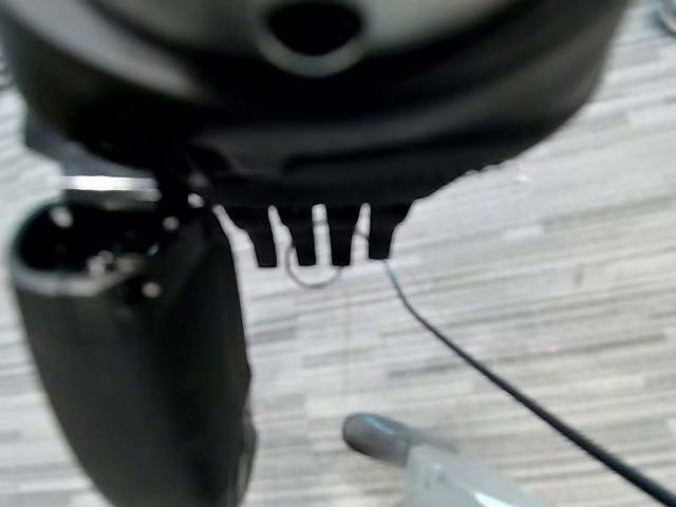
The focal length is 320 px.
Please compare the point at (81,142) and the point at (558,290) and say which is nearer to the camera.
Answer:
The point at (81,142).
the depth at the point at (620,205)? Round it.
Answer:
62cm.
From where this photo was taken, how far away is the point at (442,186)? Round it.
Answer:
8cm.
